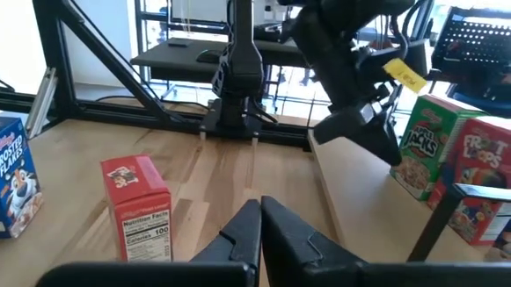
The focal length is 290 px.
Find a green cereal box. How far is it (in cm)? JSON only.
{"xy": [441, 114], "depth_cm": 33.9}
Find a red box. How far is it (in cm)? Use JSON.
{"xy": [138, 196], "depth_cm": 21.3}
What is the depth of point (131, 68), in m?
0.59
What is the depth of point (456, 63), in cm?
185.2
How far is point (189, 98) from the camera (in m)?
0.80
